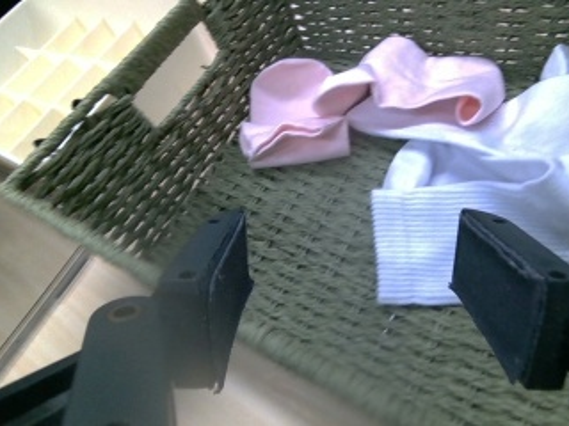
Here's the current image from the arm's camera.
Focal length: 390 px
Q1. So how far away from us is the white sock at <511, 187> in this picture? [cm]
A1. 18.8cm.

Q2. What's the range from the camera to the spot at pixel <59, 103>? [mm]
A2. 394mm.

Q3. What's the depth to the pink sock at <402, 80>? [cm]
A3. 26.3cm.

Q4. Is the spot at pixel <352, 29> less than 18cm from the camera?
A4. Nope.

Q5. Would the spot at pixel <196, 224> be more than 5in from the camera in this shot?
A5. Yep.

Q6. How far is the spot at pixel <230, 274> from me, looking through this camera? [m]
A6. 0.088m.

